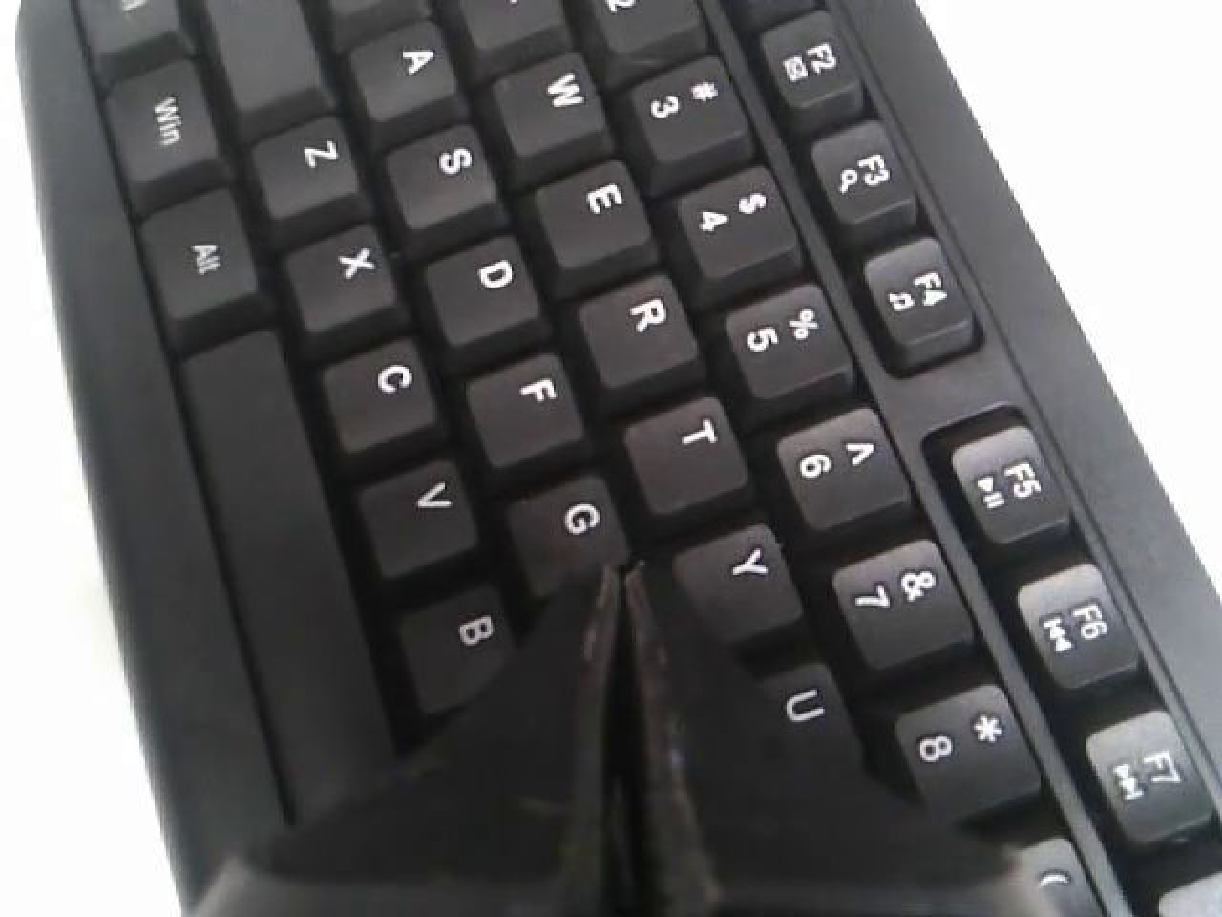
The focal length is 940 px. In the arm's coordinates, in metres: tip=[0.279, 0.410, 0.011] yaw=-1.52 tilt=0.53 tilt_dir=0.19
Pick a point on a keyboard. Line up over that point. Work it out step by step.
Keyboard: at (464, 304)
Spot straight below the gripper: (623, 681)
Offset right in the image ~ -0.023 m
Offset up in the image ~ 0.052 m
Image right, in the arm's axes = (cos(yaw), sin(yaw)) = (cos(-1.52), sin(-1.52)) = (0.051, -0.999)
Image up, in the arm's axes = (-sin(yaw), cos(yaw)) = (0.999, 0.051)
Move = offset right * image right + offset up * image up = -0.023 * (0.051, -0.999) + 0.052 * (0.999, 0.051) = (0.051, 0.026) m
New position = tip + move = (0.279, 0.410) + (0.051, 0.026) = (0.330, 0.436) m
Distance to move = sqrt(0.051**2 + 0.026**2) = 0.057 m
Already lined up (within 0.02 m)? 0.057 >= 0.02, so no
